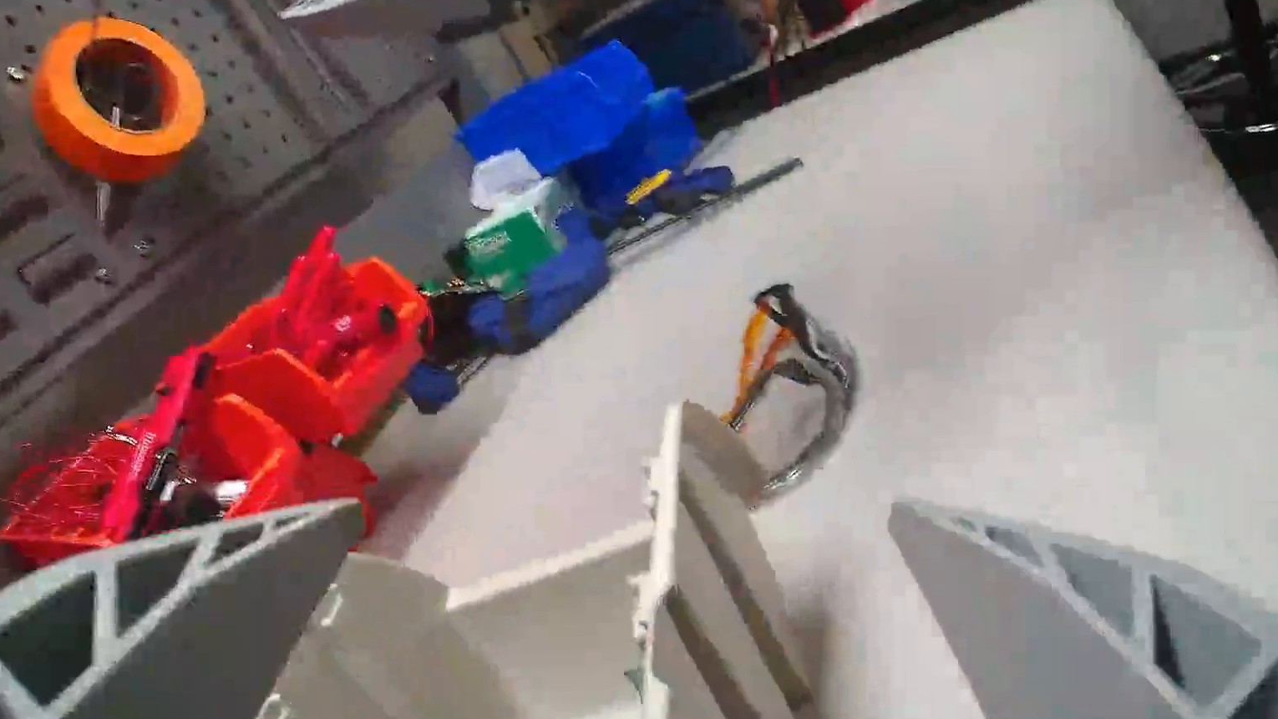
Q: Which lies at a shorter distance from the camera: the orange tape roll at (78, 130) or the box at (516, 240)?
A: orange tape roll
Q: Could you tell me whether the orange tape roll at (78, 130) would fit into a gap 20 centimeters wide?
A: yes
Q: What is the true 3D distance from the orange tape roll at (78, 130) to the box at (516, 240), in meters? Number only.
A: 0.406
